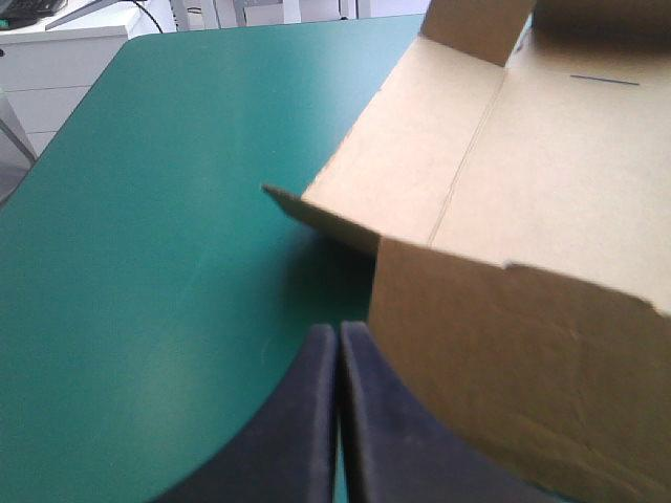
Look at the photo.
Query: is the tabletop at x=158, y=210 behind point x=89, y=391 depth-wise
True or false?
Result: True.
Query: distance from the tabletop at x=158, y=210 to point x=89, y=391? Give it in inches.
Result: Approximately 6.7 in.
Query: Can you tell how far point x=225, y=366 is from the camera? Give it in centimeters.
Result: Approximately 31.9 cm.
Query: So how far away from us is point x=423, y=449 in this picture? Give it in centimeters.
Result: Approximately 6.9 cm.
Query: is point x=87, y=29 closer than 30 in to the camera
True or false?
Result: False.
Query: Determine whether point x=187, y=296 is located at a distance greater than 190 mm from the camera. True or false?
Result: True.
